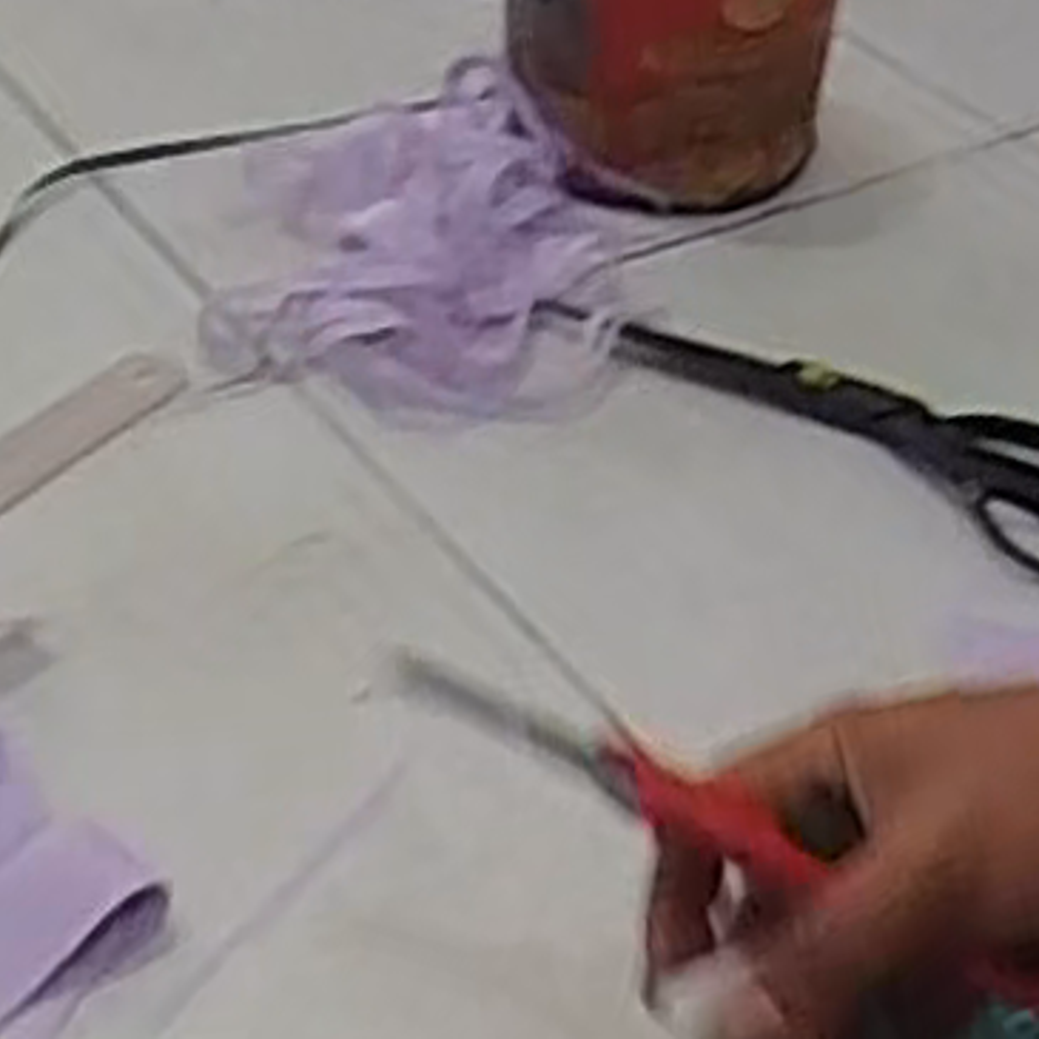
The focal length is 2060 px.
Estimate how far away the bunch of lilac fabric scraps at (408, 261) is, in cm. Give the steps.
Edge pixels: (206, 304), (614, 304)
Physical size ≈ 17.0 cm
Size in pixels = 614 - 206 = 408 px
Depth = focal length · physical size / size in pixels = 2060 · 17.0 / 408 = 85.8 cm
